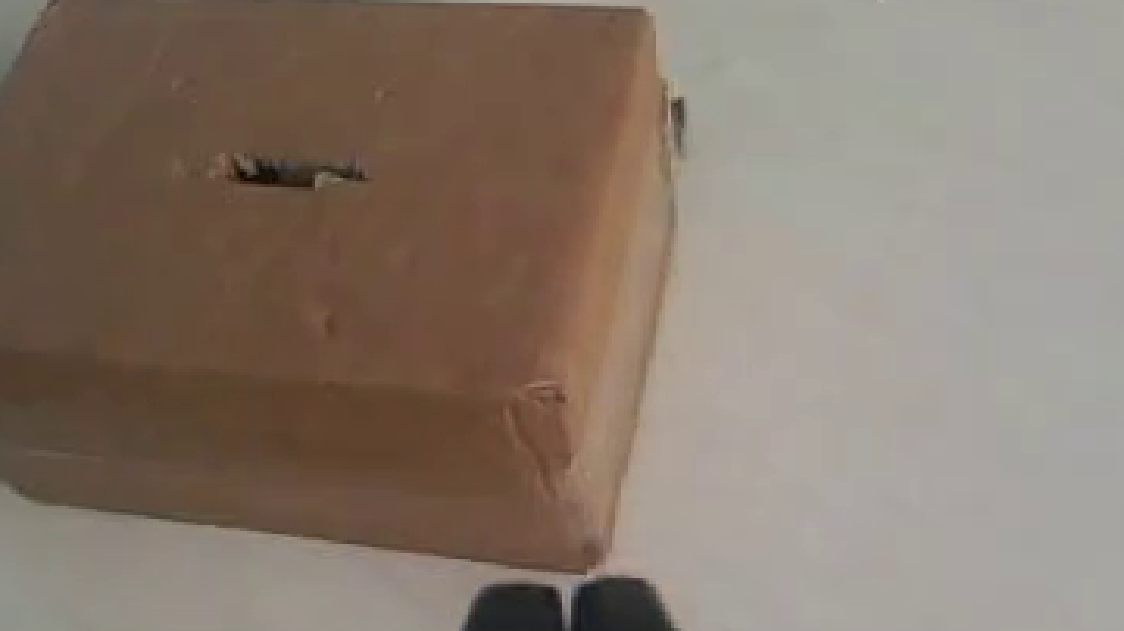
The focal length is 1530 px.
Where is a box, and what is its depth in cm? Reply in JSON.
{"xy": [307, 267], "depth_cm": 40.4}
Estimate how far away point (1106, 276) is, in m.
0.486
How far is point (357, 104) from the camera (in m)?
0.436
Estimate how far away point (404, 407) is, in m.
0.386
